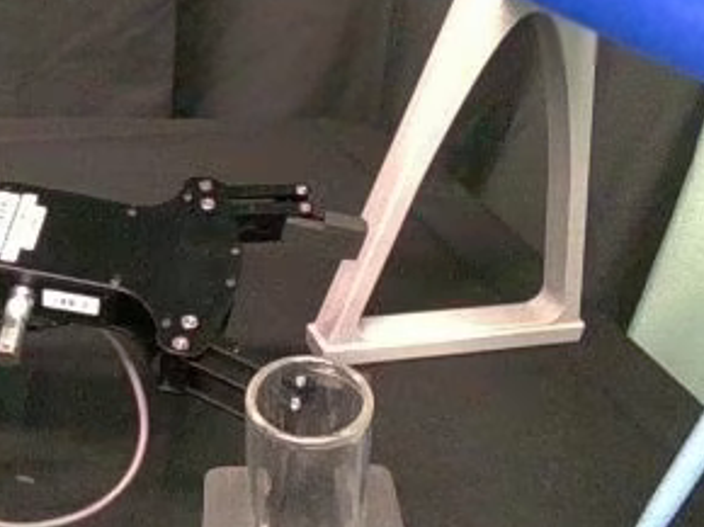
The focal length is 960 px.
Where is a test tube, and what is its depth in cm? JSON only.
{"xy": [307, 401], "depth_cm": 14.0}
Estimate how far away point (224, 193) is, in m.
0.395
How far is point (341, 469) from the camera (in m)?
0.131
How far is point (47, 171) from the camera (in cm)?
71.7
